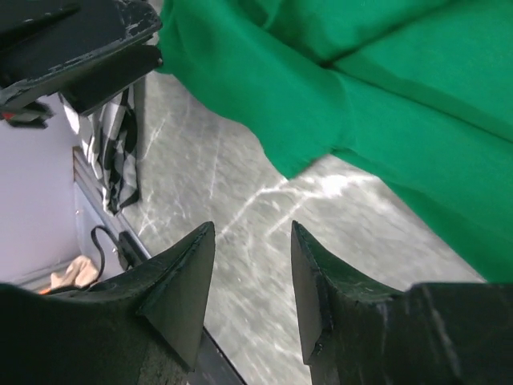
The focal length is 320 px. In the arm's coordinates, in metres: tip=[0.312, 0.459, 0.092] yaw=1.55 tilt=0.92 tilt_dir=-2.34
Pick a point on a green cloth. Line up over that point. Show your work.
Green cloth: pixel (396, 87)
Spot straight below the gripper: (336, 195)
Offset right in the image ≈ 0.033 m
Offset up in the image ≈ 0.065 m
Image right, in the arm's axes = (cos(yaw), sin(yaw)) = (cos(1.55), sin(1.55)) = (0.021, 1.000)
Image up, in the arm's axes = (-sin(yaw), cos(yaw)) = (-1.000, 0.021)
Move = offset right · image right + offset up · image up = 0.033 · (0.021, 1.000) + 0.065 · (-1.000, 0.021) = (-0.064, 0.034) m
New position = tip + move = (0.312, 0.459) + (-0.064, 0.034) = (0.248, 0.493) m
Distance to move = √((-0.064)² + 0.034²) = 0.072 m
Lined up to begin with (within 0.02 m)? 0.072 ≥ 0.02, so no
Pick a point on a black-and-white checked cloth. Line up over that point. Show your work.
Black-and-white checked cloth: pixel (107, 132)
Spot straight below the gripper: (336, 195)
Offset right in the image ≈ -0.257 m
Offset up in the image ≈ 0.022 m
Image right, in the arm's axes = (cos(yaw), sin(yaw)) = (cos(1.55), sin(1.55)) = (0.021, 1.000)
Image up, in the arm's axes = (-sin(yaw), cos(yaw)) = (-1.000, 0.021)
Move = offset right · image right + offset up · image up = -0.257 · (0.021, 1.000) + 0.022 · (-1.000, 0.021) = (-0.027, -0.257) m
New position = tip + move = (0.312, 0.459) + (-0.027, -0.257) = (0.285, 0.202) m
Distance to move = √((-0.027)² + (-0.257)²) = 0.258 m
Lined up to begin with (within 0.02 m)? 0.258 ≥ 0.02, so no
